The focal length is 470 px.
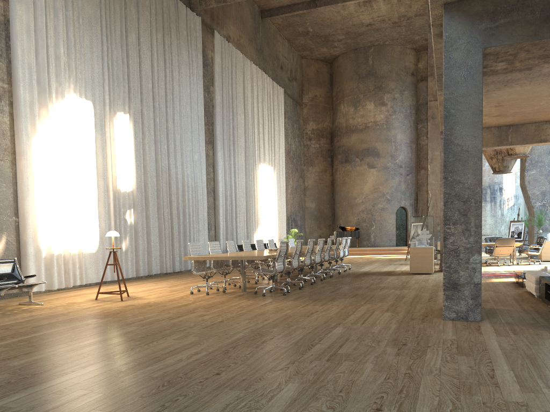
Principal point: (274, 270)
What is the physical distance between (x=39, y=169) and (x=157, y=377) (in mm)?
7810

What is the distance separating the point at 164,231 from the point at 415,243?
1313cm

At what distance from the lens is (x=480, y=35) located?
5567mm

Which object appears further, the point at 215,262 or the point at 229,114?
the point at 229,114

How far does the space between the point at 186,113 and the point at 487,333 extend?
12846 millimetres

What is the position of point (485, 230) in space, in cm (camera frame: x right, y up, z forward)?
(1114, 209, 2500)

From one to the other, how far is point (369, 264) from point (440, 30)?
11036 millimetres

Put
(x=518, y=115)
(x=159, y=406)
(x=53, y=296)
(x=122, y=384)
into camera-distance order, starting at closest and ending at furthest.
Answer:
(x=159, y=406) < (x=122, y=384) < (x=53, y=296) < (x=518, y=115)

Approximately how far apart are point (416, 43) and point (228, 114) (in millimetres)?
13933

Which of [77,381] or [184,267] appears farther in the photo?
[184,267]

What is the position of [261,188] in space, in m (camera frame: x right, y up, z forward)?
(-0.62, 3.69, 21.41)

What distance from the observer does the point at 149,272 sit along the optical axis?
13.5m

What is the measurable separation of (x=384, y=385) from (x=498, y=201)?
24.5 metres

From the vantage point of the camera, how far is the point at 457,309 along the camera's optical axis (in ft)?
19.3

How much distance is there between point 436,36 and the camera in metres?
6.61

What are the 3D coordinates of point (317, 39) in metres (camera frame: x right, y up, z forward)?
(2.28, 12.33, 25.24)

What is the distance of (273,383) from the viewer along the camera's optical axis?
3.56 m

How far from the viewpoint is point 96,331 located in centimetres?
578

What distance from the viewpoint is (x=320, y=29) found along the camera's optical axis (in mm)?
24003

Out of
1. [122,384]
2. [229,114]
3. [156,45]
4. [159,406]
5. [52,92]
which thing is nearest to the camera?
[159,406]

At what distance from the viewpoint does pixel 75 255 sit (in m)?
10.8

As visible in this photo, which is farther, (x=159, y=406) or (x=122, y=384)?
(x=122, y=384)

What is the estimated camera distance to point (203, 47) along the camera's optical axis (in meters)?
16.8
